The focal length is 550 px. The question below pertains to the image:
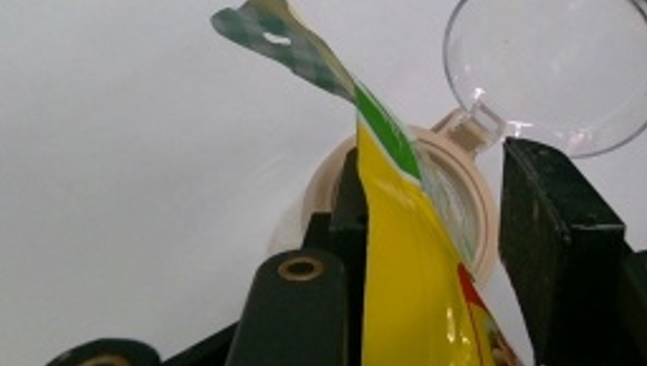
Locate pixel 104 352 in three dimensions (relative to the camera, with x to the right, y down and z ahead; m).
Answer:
(-0.025, 0.019, 0.066)

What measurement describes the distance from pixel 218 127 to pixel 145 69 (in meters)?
0.048

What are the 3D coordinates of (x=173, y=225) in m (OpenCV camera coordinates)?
(-0.073, 0.021, 0.282)

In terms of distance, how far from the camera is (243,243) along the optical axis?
288mm

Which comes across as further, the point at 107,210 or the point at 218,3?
the point at 218,3

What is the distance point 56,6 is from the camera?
0.301m

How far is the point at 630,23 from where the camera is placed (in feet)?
0.542

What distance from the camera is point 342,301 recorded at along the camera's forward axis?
0.229 feet

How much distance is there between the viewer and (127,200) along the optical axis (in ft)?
0.919

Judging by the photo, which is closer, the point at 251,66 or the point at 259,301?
the point at 259,301

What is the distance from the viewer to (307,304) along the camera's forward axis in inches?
2.72

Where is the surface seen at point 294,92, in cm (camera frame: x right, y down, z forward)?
(-1.6, -5.3, 32.2)

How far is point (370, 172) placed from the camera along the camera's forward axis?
97 millimetres

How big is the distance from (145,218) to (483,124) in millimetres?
168

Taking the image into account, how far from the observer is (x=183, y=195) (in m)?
0.288

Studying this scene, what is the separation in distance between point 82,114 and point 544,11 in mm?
223

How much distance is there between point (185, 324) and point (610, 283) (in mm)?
227

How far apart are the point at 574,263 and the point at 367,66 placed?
0.916 feet

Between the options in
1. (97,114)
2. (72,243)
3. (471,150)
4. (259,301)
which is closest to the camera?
(259,301)

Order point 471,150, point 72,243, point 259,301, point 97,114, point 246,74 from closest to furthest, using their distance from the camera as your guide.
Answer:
point 259,301
point 471,150
point 72,243
point 97,114
point 246,74

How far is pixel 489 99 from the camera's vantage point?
0.213 m

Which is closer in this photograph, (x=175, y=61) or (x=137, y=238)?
(x=137, y=238)

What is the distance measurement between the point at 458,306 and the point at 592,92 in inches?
5.73
